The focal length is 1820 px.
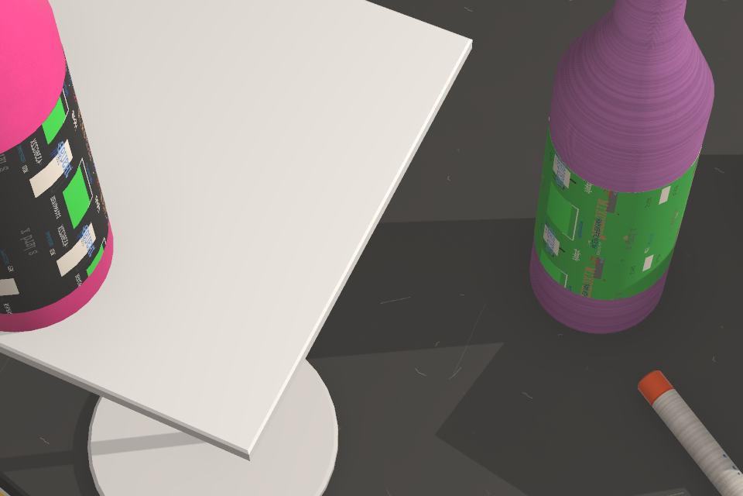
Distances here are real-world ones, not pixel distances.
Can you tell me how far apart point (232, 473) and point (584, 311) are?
0.687 ft

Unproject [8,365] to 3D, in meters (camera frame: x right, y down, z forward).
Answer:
(-0.200, 0.065, 1.004)

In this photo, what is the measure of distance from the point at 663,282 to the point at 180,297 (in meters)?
0.386

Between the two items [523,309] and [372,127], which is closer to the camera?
[372,127]

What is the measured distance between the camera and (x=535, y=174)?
106.1 centimetres

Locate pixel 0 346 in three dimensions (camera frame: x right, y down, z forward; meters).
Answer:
(-0.139, 0.037, 0.683)

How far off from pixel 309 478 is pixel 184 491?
0.216 feet

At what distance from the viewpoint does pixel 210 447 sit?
3.180 feet

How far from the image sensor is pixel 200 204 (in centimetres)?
71.1

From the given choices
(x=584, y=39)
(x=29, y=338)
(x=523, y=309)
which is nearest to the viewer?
(x=29, y=338)

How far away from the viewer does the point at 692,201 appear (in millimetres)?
1050

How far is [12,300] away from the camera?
2.175 ft

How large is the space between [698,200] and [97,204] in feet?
1.581

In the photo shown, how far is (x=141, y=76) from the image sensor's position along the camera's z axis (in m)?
0.742

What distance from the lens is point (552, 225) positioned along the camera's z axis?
94.2 cm

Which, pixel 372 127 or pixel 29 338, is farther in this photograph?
pixel 372 127

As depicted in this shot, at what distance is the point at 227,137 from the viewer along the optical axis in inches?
28.61

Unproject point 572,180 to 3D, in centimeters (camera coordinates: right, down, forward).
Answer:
(9.8, -3.3, 89.1)

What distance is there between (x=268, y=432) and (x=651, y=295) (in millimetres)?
221

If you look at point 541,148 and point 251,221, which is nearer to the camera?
point 251,221

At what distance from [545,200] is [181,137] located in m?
0.269

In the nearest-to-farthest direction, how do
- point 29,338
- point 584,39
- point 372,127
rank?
point 29,338, point 372,127, point 584,39

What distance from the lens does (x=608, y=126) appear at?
843 millimetres
